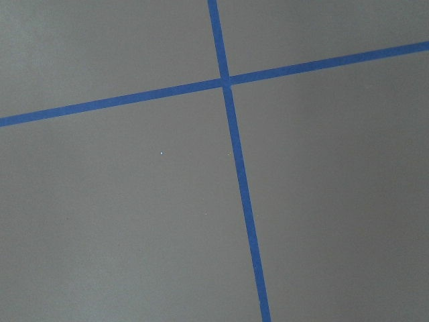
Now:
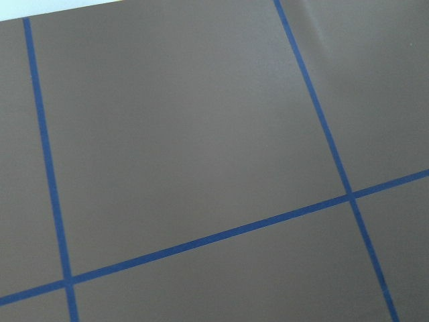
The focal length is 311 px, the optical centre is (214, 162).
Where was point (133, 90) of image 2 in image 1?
out of view
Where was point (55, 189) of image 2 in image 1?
out of view
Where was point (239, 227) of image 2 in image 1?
[423, 43]
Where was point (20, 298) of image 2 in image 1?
[169, 94]
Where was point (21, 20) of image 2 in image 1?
out of view
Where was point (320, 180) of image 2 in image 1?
out of view
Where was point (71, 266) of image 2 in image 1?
[223, 66]
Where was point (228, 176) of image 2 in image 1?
out of view
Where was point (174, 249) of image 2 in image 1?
[341, 60]
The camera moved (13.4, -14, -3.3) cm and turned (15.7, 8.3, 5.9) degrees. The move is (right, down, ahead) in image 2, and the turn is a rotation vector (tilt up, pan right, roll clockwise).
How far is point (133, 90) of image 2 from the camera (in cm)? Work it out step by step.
Match in image 1: out of view, so can't triangulate
Estimated depth ≈ 46.1 cm
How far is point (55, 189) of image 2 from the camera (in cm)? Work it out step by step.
Match in image 1: out of view, so can't triangulate
Estimated depth ≈ 41.5 cm
